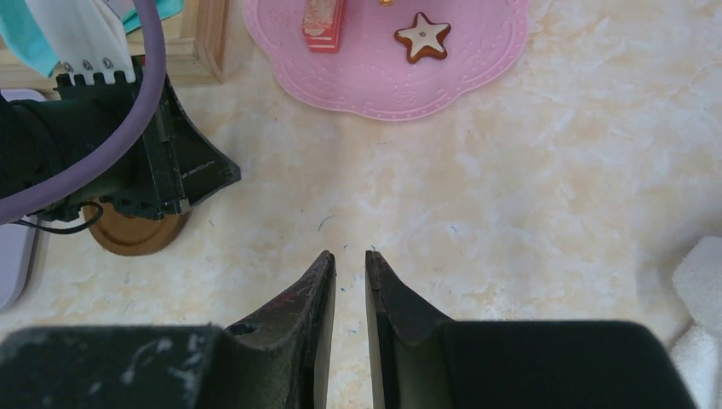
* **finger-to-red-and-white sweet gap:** 237 mm
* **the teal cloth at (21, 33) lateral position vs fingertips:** left by 288 mm
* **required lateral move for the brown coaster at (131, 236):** left
